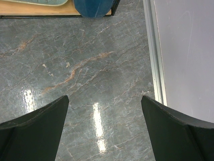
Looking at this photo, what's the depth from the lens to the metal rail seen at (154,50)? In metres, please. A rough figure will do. 0.31 metres
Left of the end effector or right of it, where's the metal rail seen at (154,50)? Right
